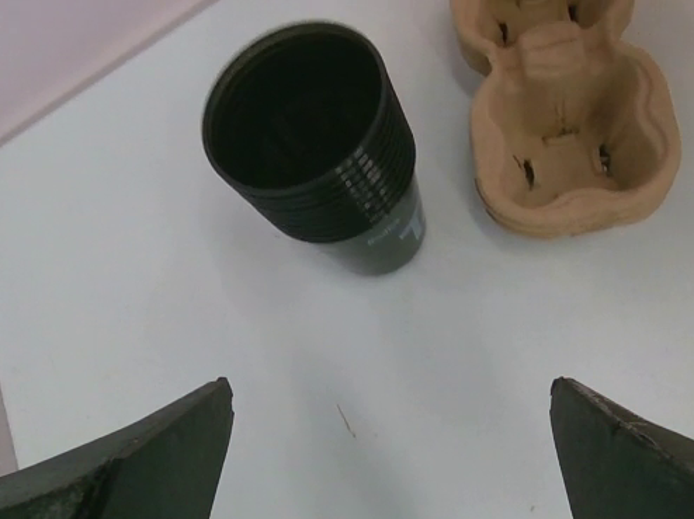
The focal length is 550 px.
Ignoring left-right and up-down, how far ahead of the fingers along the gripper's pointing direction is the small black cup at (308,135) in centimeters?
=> approximately 19.3 cm
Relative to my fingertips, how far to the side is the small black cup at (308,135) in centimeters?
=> left by 4.5 cm
